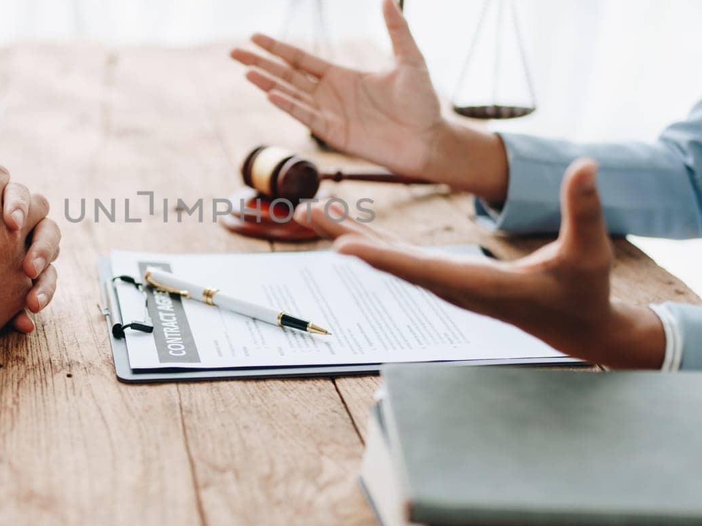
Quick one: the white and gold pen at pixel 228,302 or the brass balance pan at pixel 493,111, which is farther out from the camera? brass balance pan
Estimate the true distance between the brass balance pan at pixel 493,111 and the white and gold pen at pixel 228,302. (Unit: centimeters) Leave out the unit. 44.4
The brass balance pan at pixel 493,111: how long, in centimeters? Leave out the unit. 7.4
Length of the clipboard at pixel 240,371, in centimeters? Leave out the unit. 28.3
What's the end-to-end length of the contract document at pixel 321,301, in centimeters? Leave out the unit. 29.9
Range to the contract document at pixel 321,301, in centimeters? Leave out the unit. 88.2
